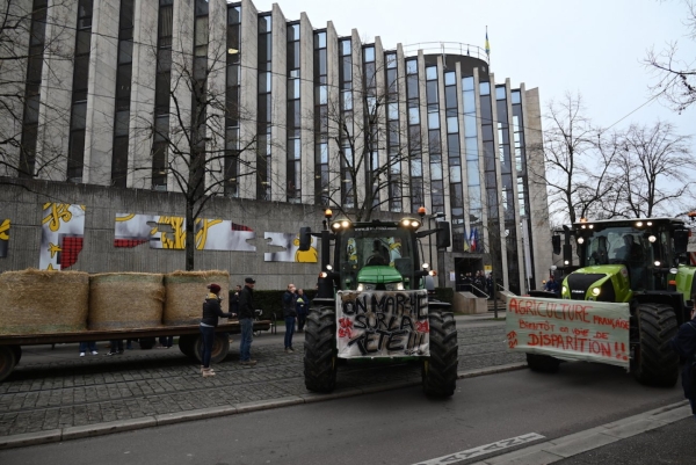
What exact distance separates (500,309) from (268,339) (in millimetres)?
18242

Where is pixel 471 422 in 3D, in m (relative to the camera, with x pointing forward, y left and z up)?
(5.90, -1.61, -2.49)

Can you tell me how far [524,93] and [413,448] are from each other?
48.3 m

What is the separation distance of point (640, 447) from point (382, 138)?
23.4 m

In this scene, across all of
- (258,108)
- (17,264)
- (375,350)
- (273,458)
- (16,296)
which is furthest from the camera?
(258,108)

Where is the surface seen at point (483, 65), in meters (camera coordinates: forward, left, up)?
(50.47, -15.11, 18.67)

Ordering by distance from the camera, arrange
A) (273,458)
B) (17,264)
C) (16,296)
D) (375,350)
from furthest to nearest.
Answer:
(17,264)
(16,296)
(375,350)
(273,458)

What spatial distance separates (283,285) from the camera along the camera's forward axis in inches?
818

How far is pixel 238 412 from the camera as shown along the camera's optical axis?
6434 mm

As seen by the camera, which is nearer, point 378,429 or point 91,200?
point 378,429

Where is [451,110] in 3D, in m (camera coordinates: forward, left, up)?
(42.00, -9.66, 11.33)

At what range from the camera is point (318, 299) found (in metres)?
7.92

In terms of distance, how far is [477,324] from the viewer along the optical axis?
20.2 meters

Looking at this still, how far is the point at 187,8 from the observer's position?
3084 cm

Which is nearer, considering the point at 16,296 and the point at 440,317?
the point at 440,317

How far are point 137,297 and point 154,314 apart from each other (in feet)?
1.85

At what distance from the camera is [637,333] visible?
26.3ft

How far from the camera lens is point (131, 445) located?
17.2 ft

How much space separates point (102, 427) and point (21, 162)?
1521 cm

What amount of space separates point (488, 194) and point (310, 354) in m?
37.2

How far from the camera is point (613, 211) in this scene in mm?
24891

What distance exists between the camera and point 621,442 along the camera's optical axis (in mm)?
5199

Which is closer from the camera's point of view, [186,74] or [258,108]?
[186,74]
